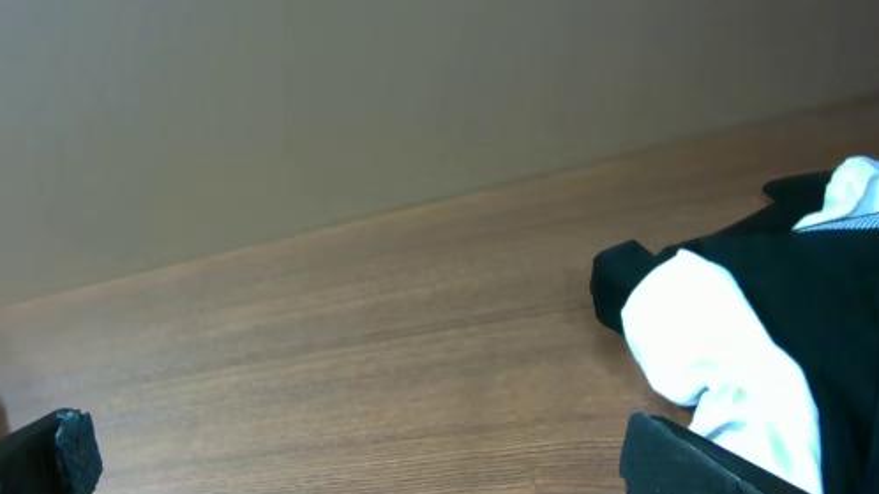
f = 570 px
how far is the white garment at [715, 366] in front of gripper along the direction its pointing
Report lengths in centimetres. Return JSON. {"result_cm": 15.9}
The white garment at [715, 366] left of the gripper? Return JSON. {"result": false}
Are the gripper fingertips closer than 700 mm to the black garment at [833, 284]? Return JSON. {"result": true}
